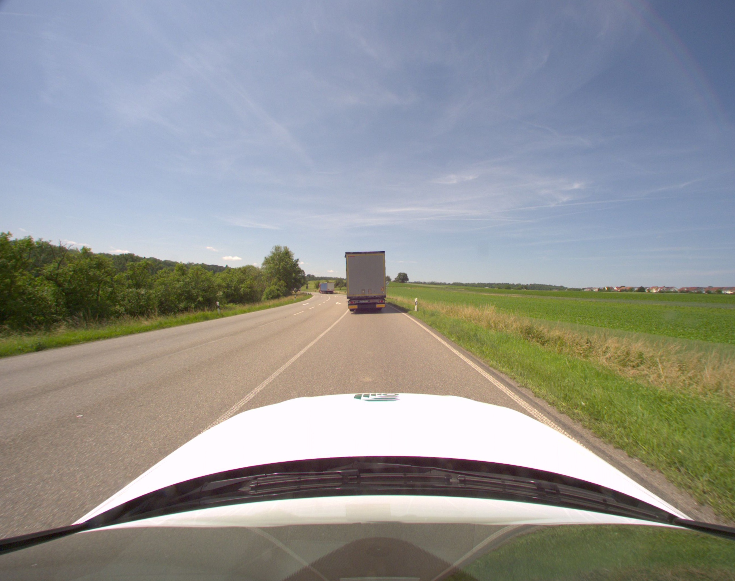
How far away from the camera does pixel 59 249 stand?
51.8 ft

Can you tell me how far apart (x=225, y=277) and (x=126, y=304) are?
18010 mm

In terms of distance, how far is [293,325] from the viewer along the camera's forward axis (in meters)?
12.5

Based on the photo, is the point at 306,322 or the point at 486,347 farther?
the point at 306,322

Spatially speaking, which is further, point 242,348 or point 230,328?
point 230,328

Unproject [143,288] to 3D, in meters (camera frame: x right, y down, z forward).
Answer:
(-18.44, -0.07, 22.17)

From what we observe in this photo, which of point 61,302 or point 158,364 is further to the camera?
point 61,302

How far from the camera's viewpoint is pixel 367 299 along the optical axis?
20656 mm

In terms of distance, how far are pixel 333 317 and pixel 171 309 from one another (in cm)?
1648

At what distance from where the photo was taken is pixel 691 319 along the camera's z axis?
96.7ft

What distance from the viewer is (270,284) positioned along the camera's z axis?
62.1m

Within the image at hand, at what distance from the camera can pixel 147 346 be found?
314 inches

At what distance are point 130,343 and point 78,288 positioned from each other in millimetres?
12384

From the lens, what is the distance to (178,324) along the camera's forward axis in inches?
537

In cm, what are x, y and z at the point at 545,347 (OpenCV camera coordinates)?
(448, 151, 712)

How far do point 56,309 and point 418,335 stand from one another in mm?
21279

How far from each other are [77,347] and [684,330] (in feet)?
111

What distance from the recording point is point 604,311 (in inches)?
1575

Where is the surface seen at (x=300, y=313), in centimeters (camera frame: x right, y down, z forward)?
(-493, 169, 1884)

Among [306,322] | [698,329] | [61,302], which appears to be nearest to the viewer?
[306,322]

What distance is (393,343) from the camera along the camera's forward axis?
802 centimetres

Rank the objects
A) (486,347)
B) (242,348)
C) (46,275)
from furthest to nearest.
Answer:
1. (46,275)
2. (242,348)
3. (486,347)

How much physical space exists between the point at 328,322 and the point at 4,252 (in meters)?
16.5
